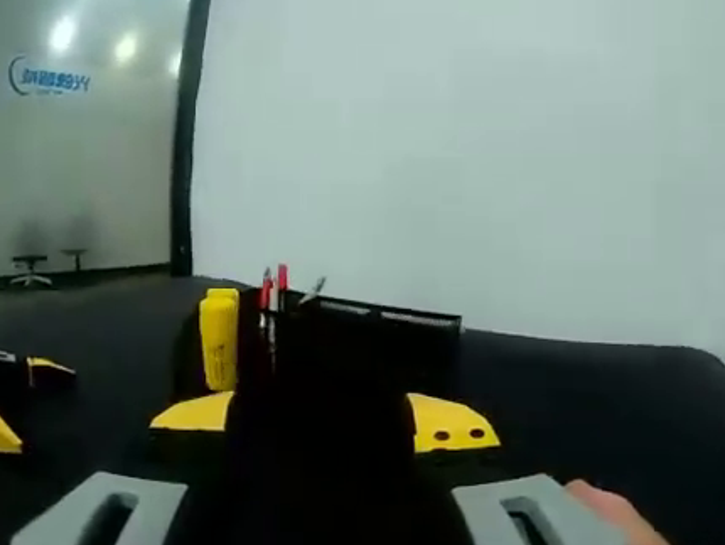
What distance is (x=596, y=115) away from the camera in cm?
41.6

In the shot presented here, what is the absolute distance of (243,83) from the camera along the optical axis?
78.2 centimetres

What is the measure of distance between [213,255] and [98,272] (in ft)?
1.096

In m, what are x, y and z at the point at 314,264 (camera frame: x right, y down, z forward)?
(-0.100, -0.017, 0.738)

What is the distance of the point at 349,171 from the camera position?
0.659 meters

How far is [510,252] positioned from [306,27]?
641 millimetres

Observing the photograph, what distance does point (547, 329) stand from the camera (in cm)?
51.2

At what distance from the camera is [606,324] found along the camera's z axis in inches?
18.04

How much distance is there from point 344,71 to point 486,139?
0.320m

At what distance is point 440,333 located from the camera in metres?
0.272

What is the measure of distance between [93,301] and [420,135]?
72.7cm

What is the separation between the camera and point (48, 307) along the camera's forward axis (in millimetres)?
484

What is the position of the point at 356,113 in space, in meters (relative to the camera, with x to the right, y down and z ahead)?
(-0.007, -0.300, 0.632)

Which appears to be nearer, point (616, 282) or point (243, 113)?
point (616, 282)

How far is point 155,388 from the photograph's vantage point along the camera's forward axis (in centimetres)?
31.3

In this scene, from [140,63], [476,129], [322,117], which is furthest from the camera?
[140,63]

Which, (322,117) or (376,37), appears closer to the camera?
(376,37)

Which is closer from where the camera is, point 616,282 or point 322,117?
point 616,282

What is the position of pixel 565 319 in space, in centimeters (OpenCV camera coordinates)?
(32.0, 8.1, 49.3)

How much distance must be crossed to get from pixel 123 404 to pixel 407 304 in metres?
0.484

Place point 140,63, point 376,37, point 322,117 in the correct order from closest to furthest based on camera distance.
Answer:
point 376,37, point 322,117, point 140,63

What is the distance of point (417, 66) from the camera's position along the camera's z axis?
1.815 feet

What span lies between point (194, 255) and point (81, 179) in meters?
0.403
